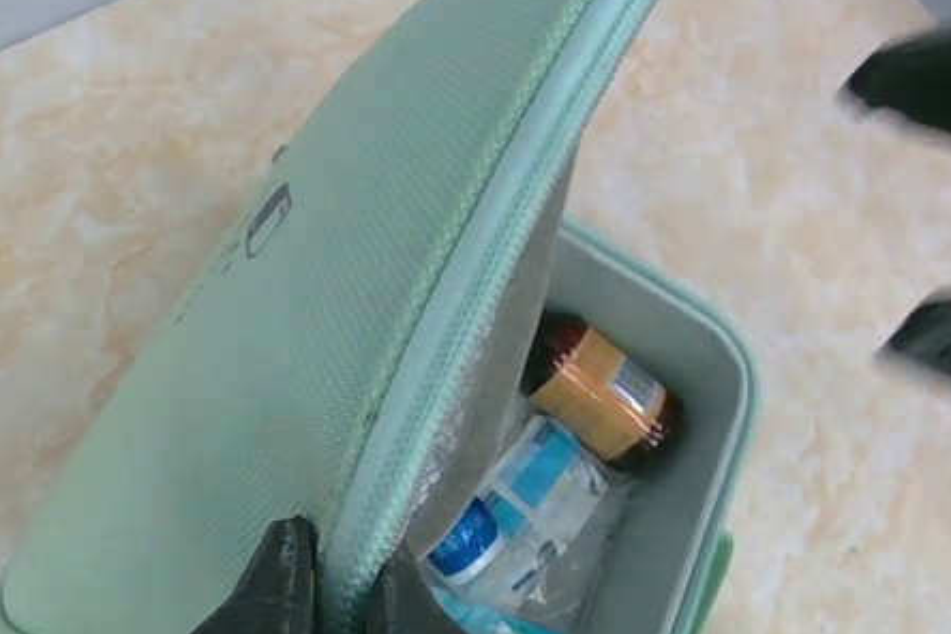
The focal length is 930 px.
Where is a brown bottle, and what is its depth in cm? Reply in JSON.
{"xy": [585, 384], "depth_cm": 42.0}
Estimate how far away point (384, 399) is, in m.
0.126
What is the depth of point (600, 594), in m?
0.423
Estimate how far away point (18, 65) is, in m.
0.449
